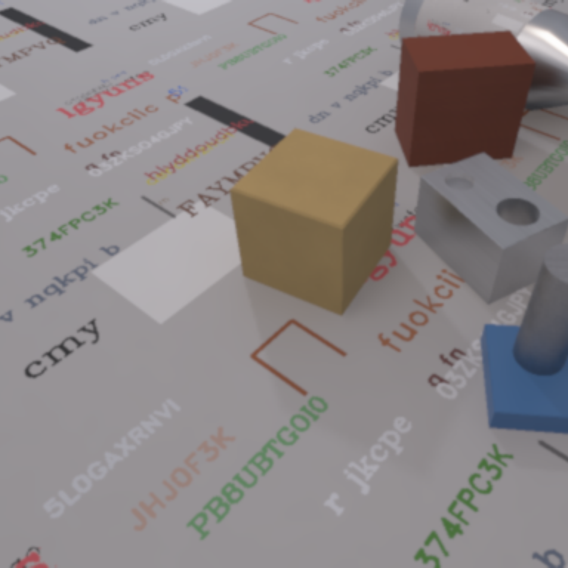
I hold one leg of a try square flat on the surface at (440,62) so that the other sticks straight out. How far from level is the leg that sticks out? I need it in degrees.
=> 89°
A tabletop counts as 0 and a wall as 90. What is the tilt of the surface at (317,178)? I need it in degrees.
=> 0°
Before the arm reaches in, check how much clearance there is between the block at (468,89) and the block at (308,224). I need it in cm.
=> 7.0cm
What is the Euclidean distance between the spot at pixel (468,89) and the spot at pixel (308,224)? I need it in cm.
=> 14.6cm
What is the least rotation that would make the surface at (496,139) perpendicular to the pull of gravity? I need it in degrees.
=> 90°
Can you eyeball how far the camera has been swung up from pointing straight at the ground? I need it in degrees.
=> 44°
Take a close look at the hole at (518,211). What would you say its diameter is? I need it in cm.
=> 2.0cm
